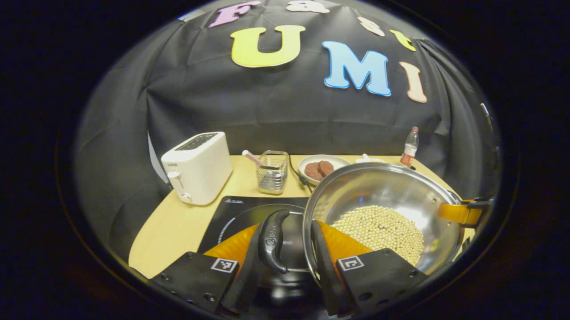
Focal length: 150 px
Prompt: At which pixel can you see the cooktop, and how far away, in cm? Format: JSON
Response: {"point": [240, 213], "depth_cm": 28.5}

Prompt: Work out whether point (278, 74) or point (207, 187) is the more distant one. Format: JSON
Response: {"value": "point (278, 74)"}

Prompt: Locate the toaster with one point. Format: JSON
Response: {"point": [198, 166]}

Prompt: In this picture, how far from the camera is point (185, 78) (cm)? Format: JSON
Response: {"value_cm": 45.7}

